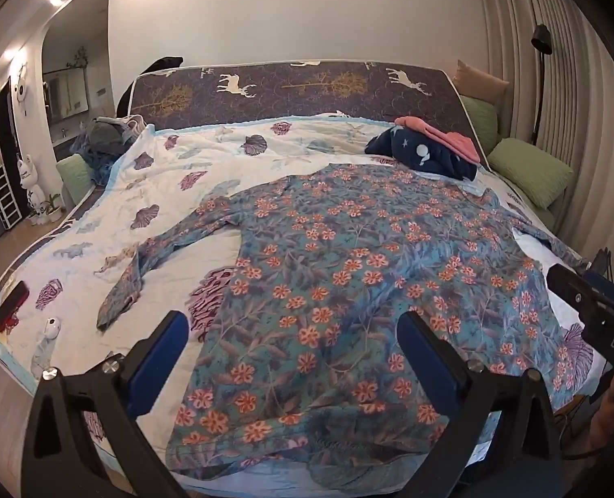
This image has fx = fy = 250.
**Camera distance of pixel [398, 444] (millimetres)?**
124 millimetres

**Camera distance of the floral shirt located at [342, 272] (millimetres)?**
247 millimetres

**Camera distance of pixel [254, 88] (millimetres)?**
1092 millimetres

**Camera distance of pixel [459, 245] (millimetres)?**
284 millimetres

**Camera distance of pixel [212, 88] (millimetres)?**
1083 millimetres

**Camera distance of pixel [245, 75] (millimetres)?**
1108 millimetres

